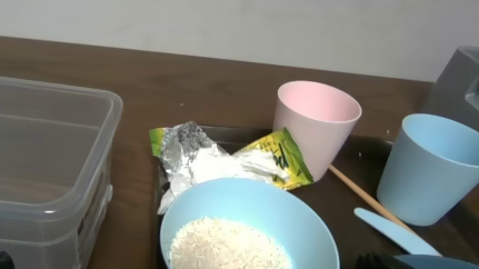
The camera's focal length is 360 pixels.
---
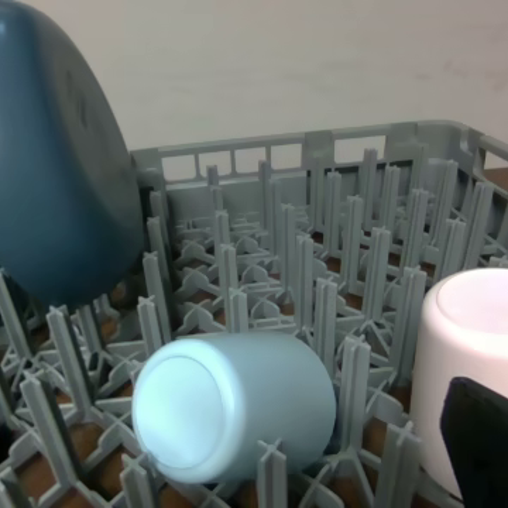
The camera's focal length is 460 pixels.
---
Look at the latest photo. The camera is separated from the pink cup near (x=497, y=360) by 168mm.
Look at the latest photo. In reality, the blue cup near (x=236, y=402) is 63mm wide.
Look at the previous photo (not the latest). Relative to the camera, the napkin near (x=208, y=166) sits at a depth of 323mm.
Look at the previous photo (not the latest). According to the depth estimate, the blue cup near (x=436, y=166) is 285mm from the camera.
